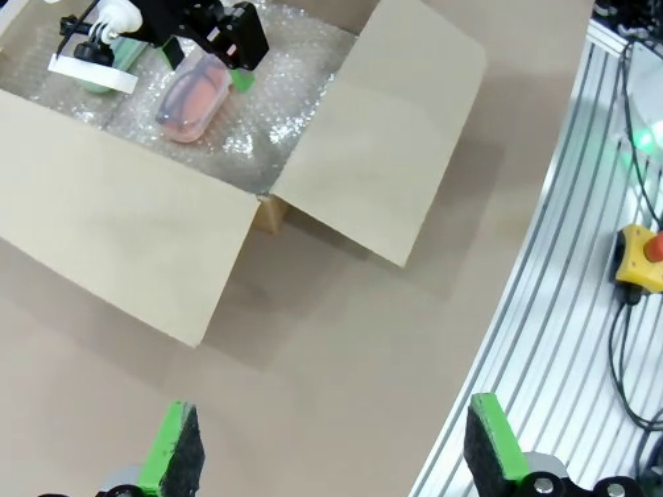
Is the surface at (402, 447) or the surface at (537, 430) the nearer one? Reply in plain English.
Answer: It looks like the surface at (402, 447) is nearer.
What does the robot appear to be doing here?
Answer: Packing or unpacking a box
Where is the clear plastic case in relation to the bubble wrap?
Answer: The clear plastic case is on top of the bubble wrap.
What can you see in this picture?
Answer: There is an open cardboard box, bubble wrap, a clear case with something orange-pink inside, robot grippers with green parts, a yellow control with a red button, black cables and a ridged metal surface.
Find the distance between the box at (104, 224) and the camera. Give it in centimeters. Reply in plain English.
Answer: I'd say 37.0 centimetres.
